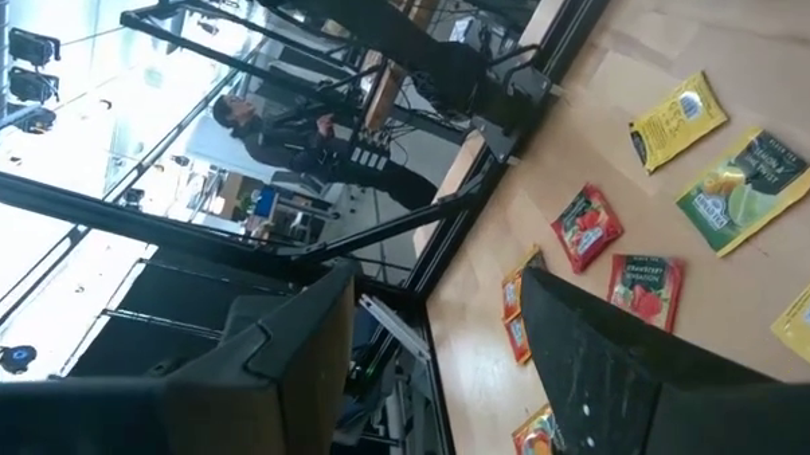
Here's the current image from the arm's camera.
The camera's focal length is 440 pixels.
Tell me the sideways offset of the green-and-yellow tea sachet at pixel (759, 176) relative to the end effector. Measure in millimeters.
230 millimeters to the right

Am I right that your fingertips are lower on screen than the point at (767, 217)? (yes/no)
yes

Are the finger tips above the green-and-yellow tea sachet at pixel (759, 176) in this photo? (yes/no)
no

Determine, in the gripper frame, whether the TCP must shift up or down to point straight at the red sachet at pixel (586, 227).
down

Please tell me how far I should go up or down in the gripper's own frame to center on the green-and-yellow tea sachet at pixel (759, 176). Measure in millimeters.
24 millimeters down

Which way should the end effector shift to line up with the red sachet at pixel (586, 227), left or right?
right

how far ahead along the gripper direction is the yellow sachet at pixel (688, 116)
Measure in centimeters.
26.8 centimeters

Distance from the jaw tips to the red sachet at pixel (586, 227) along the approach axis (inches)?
12.1 inches

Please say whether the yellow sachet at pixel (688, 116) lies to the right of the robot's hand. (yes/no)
yes

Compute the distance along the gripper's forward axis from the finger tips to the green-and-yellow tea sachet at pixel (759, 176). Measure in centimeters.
18.5 centimeters

